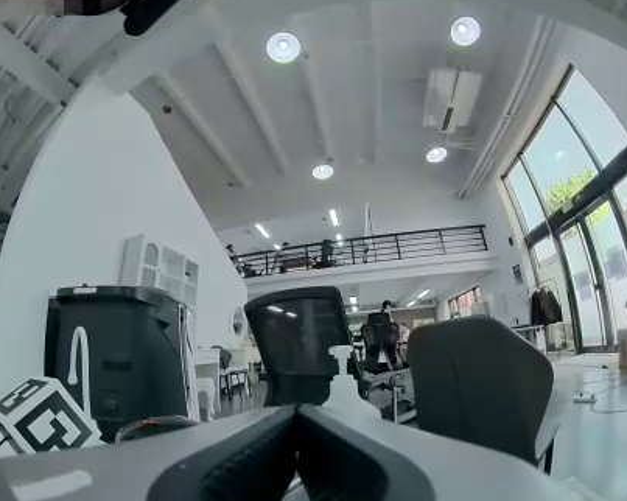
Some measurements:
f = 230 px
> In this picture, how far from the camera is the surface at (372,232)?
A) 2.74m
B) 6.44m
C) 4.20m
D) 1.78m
B
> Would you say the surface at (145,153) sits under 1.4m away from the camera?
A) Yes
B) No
B
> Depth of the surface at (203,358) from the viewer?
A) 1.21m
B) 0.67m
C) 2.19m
C
